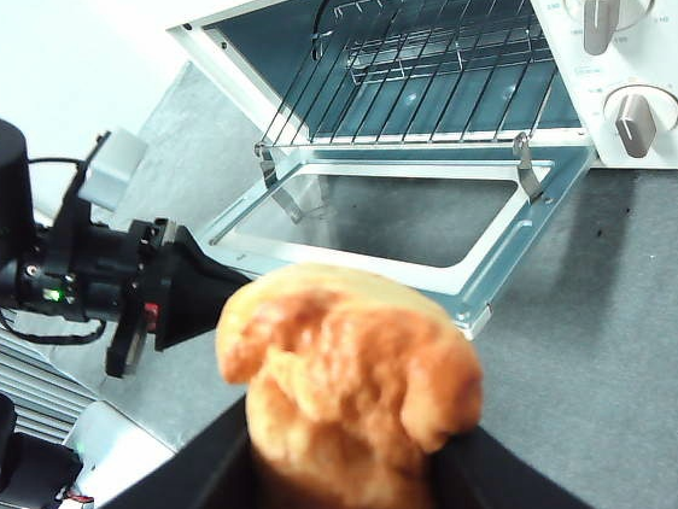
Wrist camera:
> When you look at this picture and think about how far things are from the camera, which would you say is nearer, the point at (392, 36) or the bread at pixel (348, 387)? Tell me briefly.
The bread at pixel (348, 387), it seems.
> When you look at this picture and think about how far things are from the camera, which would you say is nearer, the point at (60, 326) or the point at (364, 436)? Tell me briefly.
Looks like the point at (364, 436).
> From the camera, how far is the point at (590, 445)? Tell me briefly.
28.8cm or so.
